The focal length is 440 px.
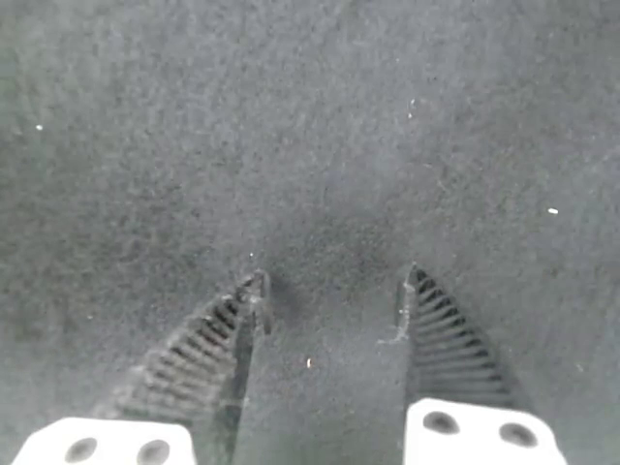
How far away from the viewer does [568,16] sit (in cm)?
11.3

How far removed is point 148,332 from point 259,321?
0.117 ft

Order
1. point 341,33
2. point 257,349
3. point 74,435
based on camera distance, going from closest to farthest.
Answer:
point 74,435
point 341,33
point 257,349

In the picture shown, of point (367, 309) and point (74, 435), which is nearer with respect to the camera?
point (74, 435)

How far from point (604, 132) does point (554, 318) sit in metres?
0.057

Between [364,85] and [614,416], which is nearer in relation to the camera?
[364,85]

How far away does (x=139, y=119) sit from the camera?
0.111m

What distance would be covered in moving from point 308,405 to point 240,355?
49 millimetres

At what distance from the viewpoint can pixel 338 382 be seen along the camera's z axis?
0.136 meters

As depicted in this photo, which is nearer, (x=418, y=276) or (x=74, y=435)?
(x=74, y=435)

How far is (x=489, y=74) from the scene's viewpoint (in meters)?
0.115

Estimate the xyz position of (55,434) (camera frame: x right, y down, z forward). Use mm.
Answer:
(-41, 34, 72)

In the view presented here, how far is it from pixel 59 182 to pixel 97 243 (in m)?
0.018

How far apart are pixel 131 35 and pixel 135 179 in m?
0.035

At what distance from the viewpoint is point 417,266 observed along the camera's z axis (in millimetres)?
126

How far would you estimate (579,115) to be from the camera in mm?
120

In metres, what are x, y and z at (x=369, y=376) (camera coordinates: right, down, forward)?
(0.020, 0.047, 0.137)

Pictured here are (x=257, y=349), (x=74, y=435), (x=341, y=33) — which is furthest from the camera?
(x=257, y=349)

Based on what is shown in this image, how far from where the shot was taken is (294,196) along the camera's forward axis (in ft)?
0.392

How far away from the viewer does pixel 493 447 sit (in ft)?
0.230

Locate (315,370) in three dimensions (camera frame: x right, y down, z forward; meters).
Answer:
(0.003, 0.044, 0.134)

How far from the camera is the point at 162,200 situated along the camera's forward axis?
0.117m
